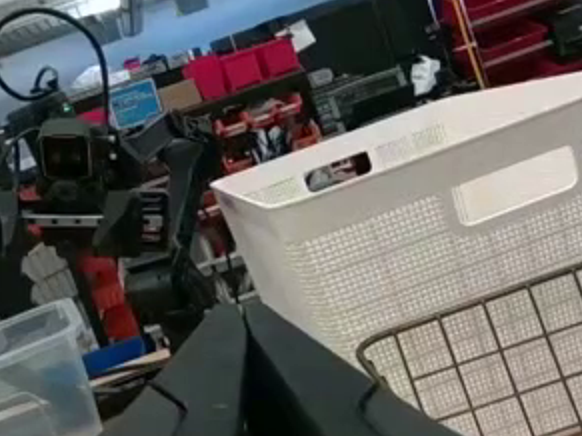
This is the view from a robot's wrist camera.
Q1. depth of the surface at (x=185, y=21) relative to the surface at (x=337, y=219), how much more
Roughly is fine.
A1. 468 cm, approximately.

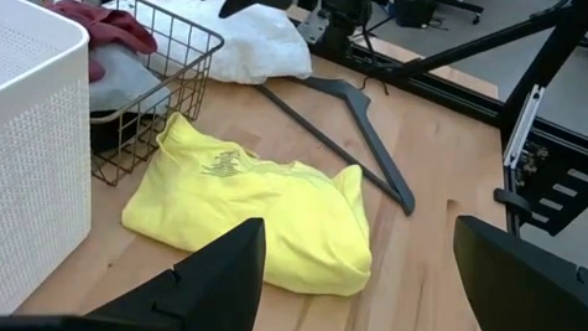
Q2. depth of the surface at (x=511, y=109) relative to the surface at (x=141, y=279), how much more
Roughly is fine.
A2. 32 cm, approximately.

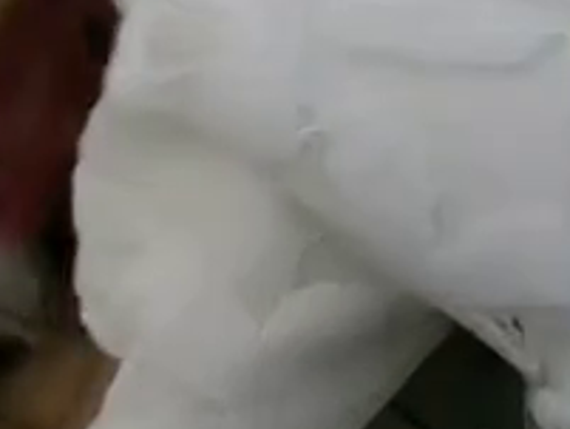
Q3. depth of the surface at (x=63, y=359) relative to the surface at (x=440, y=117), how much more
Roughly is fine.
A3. 20 cm, approximately.

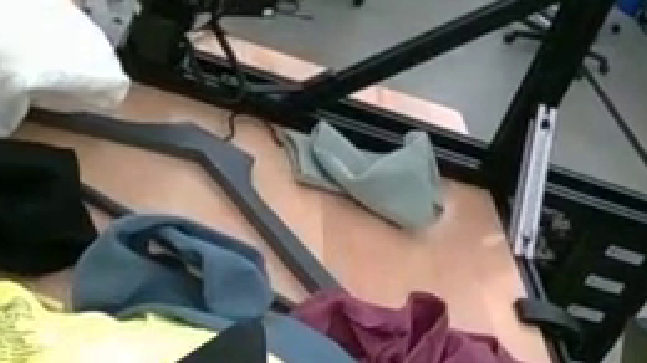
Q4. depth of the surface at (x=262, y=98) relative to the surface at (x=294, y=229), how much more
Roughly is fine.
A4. 14 cm, approximately.

